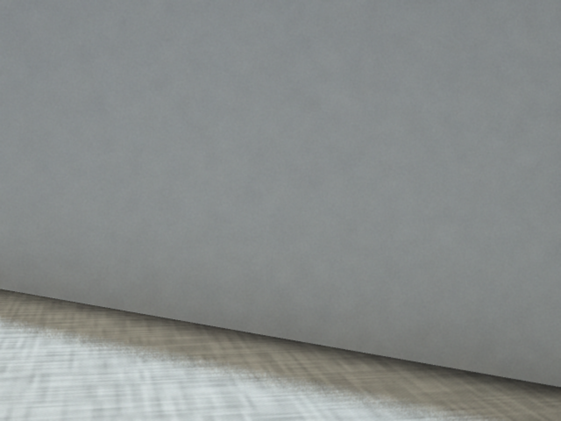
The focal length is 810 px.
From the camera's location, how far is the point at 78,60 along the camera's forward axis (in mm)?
211

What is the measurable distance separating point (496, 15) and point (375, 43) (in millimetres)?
25

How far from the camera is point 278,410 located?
13.5cm

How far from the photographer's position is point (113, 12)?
202 millimetres

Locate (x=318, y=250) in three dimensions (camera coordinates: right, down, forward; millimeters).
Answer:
(8, 8, 171)

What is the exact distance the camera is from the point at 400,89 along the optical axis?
0.159m

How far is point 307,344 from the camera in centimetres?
18.1

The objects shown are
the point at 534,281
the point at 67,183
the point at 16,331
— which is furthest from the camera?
the point at 67,183

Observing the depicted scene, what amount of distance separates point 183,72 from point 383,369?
83 mm

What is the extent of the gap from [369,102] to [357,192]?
0.018 metres

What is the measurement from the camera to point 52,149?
0.218m

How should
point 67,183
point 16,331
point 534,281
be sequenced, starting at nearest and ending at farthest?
point 534,281
point 16,331
point 67,183

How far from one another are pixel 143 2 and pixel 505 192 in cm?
10.1

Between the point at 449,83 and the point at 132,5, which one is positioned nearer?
the point at 449,83

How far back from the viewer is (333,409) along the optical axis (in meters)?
0.136

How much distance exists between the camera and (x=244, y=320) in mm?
184

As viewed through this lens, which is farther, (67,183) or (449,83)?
(67,183)

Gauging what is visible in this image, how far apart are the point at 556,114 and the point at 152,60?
0.098m

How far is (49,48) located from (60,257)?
5.6 centimetres

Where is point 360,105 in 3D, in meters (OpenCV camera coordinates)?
(0.016, -0.021, 0.164)

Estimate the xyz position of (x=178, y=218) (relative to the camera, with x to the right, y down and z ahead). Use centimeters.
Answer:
(-2.5, 0.2, 19.4)

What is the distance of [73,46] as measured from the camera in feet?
0.694

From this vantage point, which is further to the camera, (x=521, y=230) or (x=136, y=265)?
(x=136, y=265)
